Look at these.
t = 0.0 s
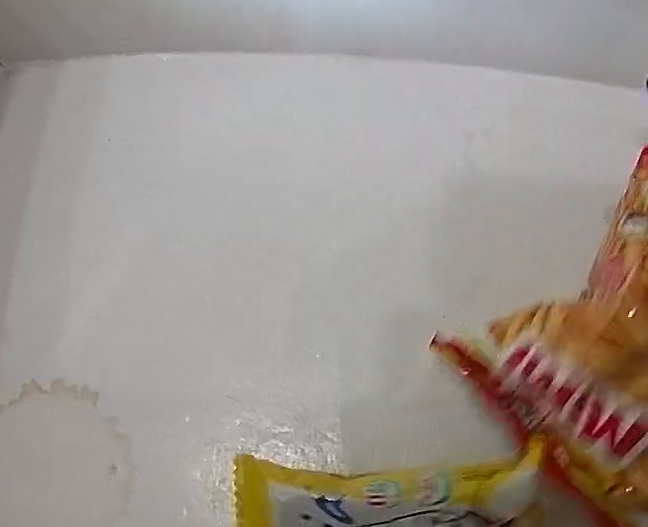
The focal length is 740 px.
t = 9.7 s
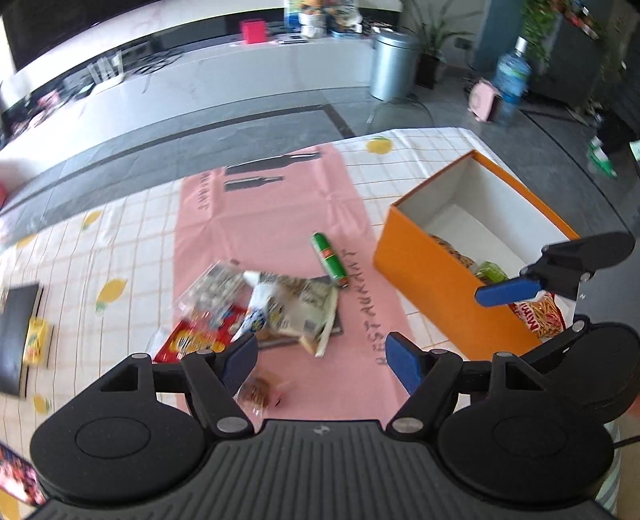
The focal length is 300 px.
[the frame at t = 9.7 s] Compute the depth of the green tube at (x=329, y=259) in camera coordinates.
The range from the camera to the green tube at (x=329, y=259) is 37.2 cm.
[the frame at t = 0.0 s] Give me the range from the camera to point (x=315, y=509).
The photo places point (x=315, y=509) at a depth of 17.3 cm.
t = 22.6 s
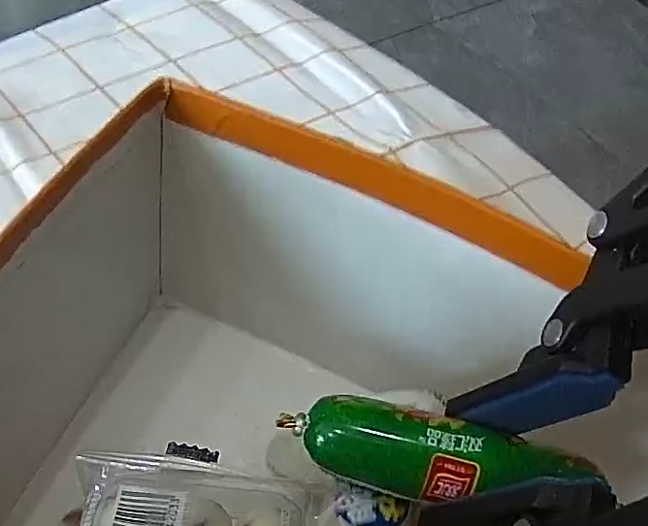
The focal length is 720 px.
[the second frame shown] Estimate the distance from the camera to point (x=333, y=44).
The distance from the camera to point (x=333, y=44) comes out to 126.8 cm.
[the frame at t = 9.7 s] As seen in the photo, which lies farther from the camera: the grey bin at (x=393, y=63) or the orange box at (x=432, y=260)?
Of the grey bin at (x=393, y=63) and the orange box at (x=432, y=260), the one with the larger depth is the grey bin.
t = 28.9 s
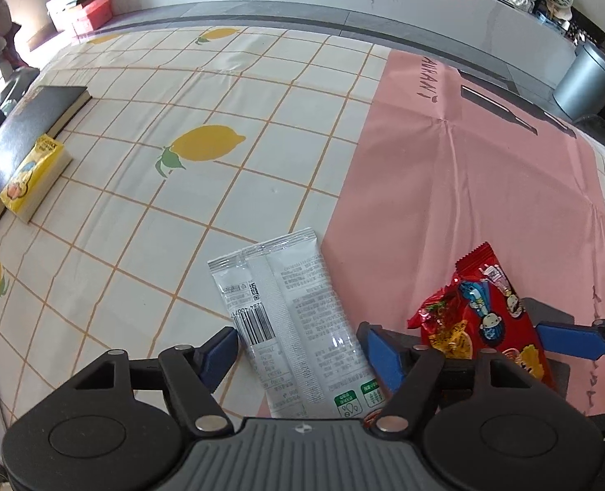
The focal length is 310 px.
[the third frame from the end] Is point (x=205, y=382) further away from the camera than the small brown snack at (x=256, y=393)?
no
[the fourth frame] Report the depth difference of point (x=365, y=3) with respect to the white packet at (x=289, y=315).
Along the optical axis, point (x=365, y=3) is offset behind the white packet at (x=289, y=315) by 89.4 cm.
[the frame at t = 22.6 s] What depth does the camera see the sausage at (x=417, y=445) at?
From the lens, the sausage at (x=417, y=445) is about 16.6 cm away.
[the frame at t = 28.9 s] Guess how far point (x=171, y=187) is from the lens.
The camera sees point (x=171, y=187) at a depth of 19.4 cm.
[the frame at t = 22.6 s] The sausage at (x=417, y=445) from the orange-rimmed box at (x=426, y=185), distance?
As the crow flies, the sausage at (x=417, y=445) to the orange-rimmed box at (x=426, y=185) is 7.6 cm.
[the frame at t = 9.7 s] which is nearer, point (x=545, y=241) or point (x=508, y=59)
The nearer to the camera, of point (x=545, y=241) and point (x=508, y=59), is point (x=545, y=241).
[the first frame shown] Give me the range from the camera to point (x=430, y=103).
Measured from the camera, point (x=430, y=103) is 24.1 cm away.
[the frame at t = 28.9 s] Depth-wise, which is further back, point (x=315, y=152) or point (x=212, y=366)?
Of point (x=315, y=152) and point (x=212, y=366), the one with the larger depth is point (x=315, y=152).
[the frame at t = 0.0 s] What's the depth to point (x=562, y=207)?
The distance from the camera to point (x=562, y=207) comes out to 22.7 cm.
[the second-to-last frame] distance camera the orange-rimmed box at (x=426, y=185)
The photo places the orange-rimmed box at (x=426, y=185) at a depth of 20.6 cm.
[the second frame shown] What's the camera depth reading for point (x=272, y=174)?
The camera sees point (x=272, y=174) at a depth of 47.9 cm.
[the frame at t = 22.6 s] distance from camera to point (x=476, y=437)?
Point (x=476, y=437) sits 16.9 cm from the camera.
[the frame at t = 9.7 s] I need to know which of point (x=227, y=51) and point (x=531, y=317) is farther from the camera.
From the camera's viewpoint, the farther of point (x=227, y=51) and point (x=531, y=317) is point (x=227, y=51).
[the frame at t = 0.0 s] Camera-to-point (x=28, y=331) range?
The depth of point (x=28, y=331) is 22.0 cm.
